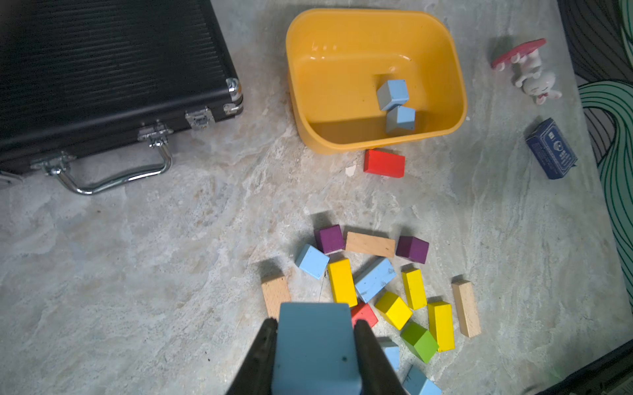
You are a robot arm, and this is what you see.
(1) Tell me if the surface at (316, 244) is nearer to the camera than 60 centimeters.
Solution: Yes
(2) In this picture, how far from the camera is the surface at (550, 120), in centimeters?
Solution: ~41.6 centimeters
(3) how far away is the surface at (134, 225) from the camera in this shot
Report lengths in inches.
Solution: ~10.2 inches
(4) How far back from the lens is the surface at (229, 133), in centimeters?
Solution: ~29.3 centimeters
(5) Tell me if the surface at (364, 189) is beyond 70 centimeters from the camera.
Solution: No
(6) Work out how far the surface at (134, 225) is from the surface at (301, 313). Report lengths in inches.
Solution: ~10.5 inches
